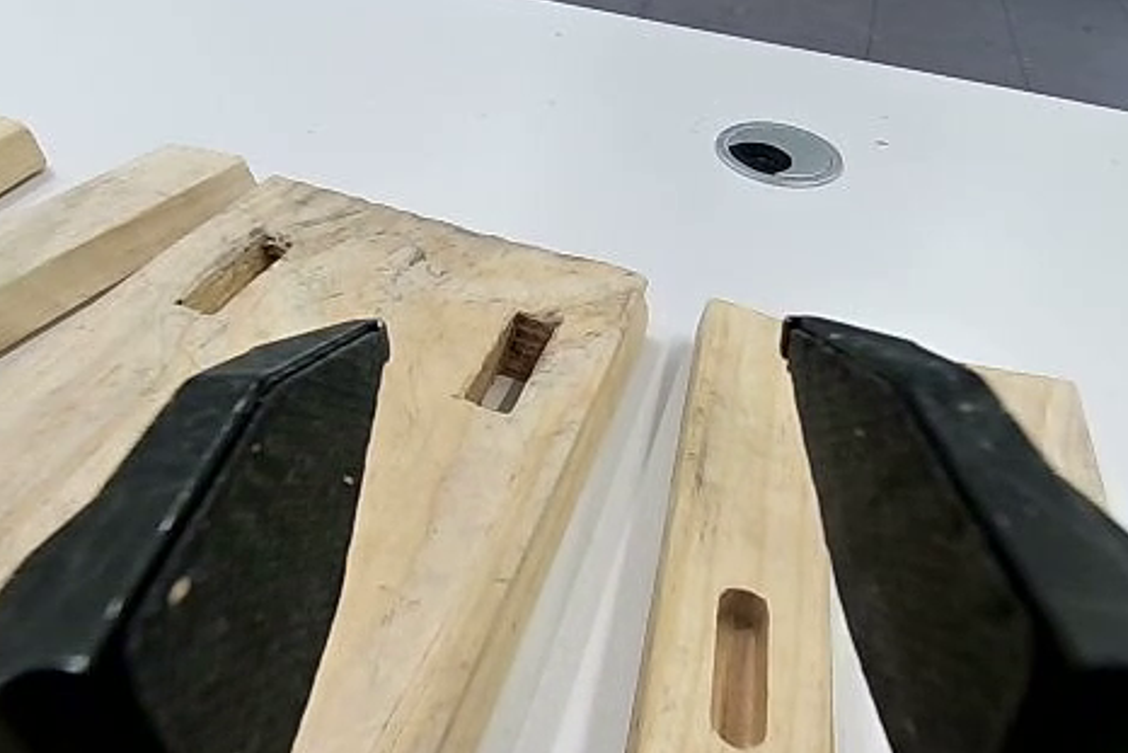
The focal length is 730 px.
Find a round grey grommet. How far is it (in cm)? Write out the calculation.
Position in the image: (778, 153)
Edge pixels: (717, 139), (841, 170)
Apparent size = sqrt((841 - 717)**2 + (170 - 139)**2) = 128 px
Physical size ~ 6.0 cm
Distance = focal length * physical size / apparent size = 730 * 6.0 / 128 = 34.2 cm
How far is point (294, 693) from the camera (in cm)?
7.3
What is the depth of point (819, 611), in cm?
15.4
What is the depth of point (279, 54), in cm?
39.0
